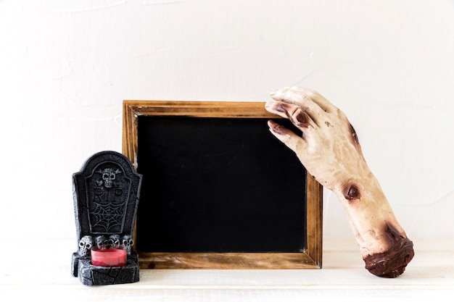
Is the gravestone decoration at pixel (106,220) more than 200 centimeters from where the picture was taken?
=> No
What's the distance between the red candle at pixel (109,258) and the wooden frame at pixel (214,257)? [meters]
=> 0.146 meters
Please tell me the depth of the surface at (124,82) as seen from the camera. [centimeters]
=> 127.3 centimeters
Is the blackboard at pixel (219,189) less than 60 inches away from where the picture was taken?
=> Yes
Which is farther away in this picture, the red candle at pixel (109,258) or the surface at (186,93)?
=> The surface at (186,93)
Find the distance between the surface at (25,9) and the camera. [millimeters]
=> 1267 millimeters
